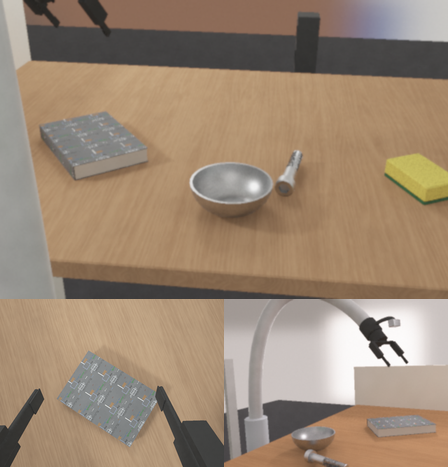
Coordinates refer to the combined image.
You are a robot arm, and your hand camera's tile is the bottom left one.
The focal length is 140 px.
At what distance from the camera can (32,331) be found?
361mm

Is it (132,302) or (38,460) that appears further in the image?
(132,302)

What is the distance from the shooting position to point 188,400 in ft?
1.092

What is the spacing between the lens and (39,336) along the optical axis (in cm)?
36.0

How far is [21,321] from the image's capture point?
0.365 meters

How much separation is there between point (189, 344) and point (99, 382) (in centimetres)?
24.4

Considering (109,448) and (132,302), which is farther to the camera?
(132,302)

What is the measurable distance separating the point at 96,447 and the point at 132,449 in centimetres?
8.5

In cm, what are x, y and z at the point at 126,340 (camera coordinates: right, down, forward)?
(3.6, -10.9, 35.2)

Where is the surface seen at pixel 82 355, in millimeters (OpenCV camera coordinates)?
(-74, -69, 351)

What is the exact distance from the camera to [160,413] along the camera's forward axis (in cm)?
33.1

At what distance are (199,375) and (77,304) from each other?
35.8 cm

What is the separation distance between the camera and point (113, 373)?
31.7cm

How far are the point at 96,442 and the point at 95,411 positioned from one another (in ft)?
0.256

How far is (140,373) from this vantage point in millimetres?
342

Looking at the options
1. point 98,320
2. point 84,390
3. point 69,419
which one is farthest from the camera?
point 98,320

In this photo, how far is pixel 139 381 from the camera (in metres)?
0.341

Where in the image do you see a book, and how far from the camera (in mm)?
[109,398], 312 mm
